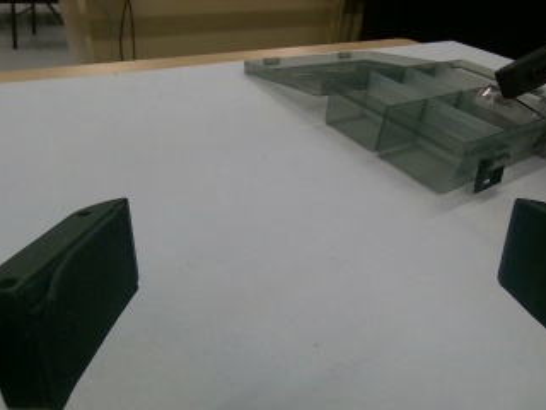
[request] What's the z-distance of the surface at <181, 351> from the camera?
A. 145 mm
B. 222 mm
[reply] A
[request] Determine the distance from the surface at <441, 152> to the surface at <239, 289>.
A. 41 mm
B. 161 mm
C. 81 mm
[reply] B
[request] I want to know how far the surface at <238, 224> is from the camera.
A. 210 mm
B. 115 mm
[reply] A
